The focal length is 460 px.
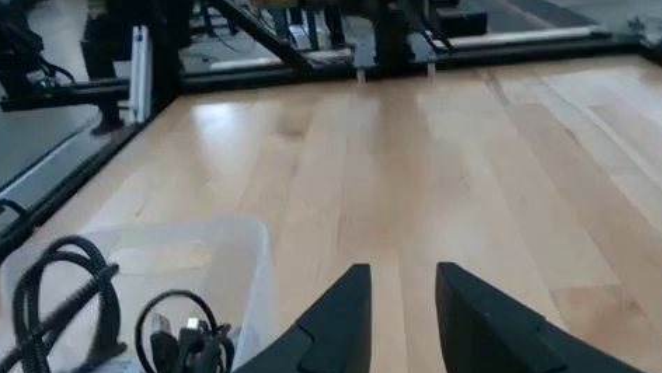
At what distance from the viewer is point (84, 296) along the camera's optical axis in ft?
0.72

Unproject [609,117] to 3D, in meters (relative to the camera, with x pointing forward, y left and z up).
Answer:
(0.469, -0.306, 0.076)

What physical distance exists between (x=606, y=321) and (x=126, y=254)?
0.35 metres

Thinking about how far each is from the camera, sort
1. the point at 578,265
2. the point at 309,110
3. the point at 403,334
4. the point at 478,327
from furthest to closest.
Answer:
the point at 309,110, the point at 578,265, the point at 403,334, the point at 478,327

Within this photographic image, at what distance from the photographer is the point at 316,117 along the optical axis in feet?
1.93

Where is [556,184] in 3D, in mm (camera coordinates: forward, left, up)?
(370, -193, 2)

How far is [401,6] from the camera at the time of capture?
49.1 cm

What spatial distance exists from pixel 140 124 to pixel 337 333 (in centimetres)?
65.0

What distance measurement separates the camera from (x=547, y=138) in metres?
0.45

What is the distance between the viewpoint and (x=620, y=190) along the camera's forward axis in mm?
347

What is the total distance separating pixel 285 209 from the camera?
1.308ft

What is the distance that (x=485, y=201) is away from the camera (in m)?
0.36

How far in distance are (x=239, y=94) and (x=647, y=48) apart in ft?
2.01

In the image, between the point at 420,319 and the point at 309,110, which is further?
the point at 309,110

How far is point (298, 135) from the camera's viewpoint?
54.1cm

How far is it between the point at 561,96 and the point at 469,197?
267 mm

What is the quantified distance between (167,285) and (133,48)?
1.599ft

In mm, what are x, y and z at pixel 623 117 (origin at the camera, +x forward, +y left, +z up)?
(464, -319, 76)

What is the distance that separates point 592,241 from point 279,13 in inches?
72.90

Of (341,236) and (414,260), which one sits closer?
(414,260)

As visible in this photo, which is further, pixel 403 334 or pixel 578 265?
pixel 578 265

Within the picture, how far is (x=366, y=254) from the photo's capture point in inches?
12.71

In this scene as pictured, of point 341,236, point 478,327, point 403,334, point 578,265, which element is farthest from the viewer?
point 341,236
